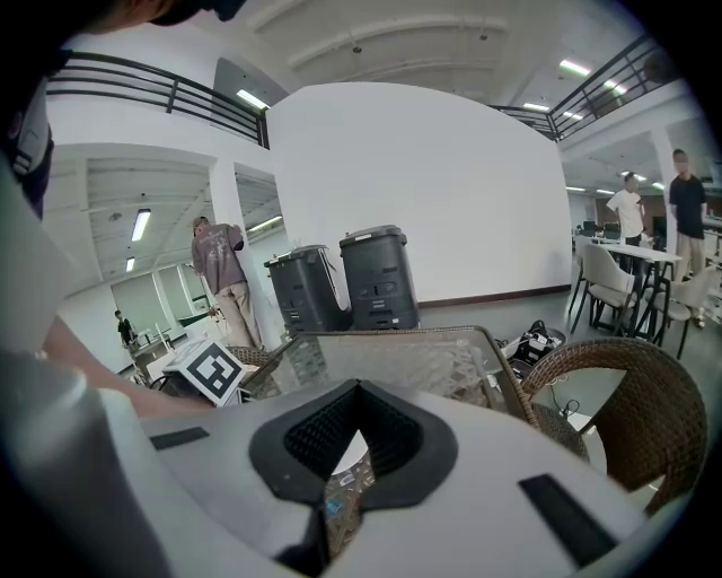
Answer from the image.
### Which sits in front relative to the camera, the spot at [331, 376] or the spot at [473, 251]? Answer in a sentence.
That would be the spot at [331, 376].

### How far away does the spot at [228, 202] sit from the point where this was shot? Round it. Answer in a sentence.
The depth is 1.3 m.

### Estimate the real-world distance between the spot at [455, 226] and the spot at [323, 266]. Round it. Tell me briefly.
Close to 1.5 m.

### Please report the distance between the lens and the spot at [364, 227]. Round it. Tell me briefly.
About 1.9 m from the camera.

### From the camera, how far is the spot at [323, 266]? Round it. Tell me briefly.
Depth: 1.7 m.

### Could you estimate how far the spot at [455, 226] is from the camera? Round it. Tell me briefly.
Roughly 1.6 m from the viewpoint.

### Checking: how far is the spot at [362, 155] from my camera right now? Round it. Tell me briefly.
About 1.6 m from the camera.

